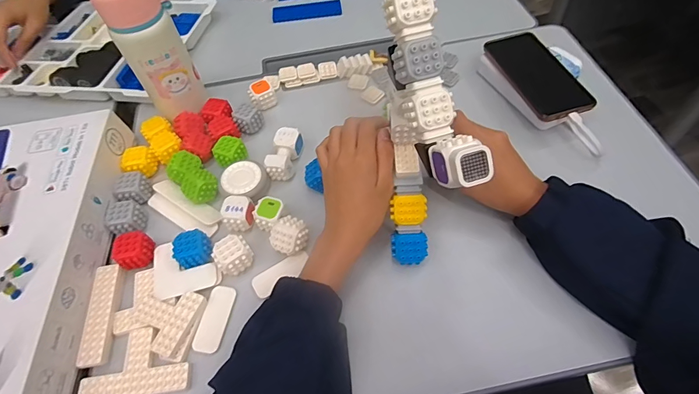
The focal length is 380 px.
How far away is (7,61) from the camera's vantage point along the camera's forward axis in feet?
2.017

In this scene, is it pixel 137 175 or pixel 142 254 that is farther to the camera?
pixel 137 175

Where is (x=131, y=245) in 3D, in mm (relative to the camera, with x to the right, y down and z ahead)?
(-236, 52, 414)

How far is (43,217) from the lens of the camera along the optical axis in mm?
408

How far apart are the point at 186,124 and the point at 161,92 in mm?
48

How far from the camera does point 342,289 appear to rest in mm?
389

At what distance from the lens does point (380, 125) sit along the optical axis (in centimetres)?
39.7

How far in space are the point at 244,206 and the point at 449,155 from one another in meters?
0.257

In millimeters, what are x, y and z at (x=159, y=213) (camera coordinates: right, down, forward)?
(-236, 20, 475)

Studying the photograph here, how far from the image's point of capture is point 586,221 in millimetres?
382

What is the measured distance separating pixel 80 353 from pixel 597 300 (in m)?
0.496

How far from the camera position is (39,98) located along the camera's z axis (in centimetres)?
61.8

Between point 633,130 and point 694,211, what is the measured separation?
0.126 m

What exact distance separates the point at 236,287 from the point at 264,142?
0.695 ft

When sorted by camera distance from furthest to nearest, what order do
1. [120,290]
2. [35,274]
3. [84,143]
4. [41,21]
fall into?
1. [41,21]
2. [84,143]
3. [120,290]
4. [35,274]

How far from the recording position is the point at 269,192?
1.582ft

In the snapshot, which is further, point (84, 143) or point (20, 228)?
point (84, 143)

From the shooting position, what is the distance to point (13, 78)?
62.7 cm

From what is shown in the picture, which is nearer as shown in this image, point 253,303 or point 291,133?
point 253,303

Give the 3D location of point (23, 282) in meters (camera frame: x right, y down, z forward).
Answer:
(-0.315, 0.083, 0.368)

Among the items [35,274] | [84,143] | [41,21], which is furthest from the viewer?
[41,21]

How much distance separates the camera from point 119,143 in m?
0.498

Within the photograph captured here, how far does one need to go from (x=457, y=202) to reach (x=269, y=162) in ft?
0.760
